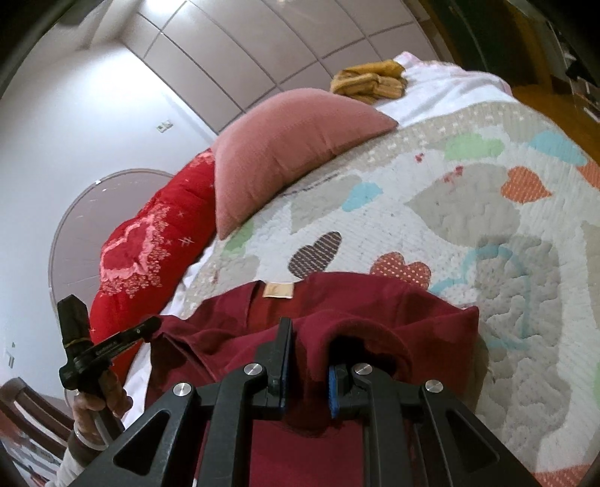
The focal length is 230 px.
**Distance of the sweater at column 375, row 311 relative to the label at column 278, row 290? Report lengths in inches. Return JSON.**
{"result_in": 5}

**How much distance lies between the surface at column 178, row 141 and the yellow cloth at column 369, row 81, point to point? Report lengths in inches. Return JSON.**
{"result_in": 72}

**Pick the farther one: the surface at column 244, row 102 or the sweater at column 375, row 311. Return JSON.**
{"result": "surface at column 244, row 102"}

